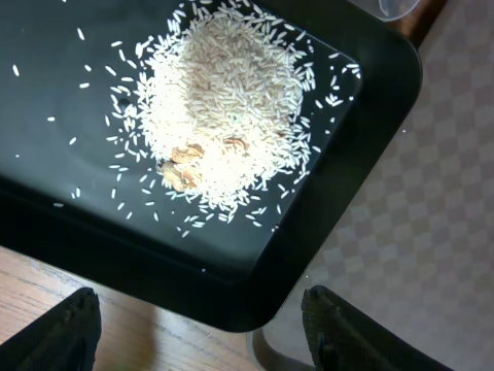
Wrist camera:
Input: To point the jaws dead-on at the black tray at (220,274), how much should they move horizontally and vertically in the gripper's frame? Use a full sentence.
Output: To center the black tray at (220,274) on the tool axis, the gripper moves 0.6 inches right and 3.5 inches down.
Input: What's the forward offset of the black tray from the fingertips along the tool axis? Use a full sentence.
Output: The black tray lies ahead of the gripper tips, along the gripper axis, by 4.6 inches.
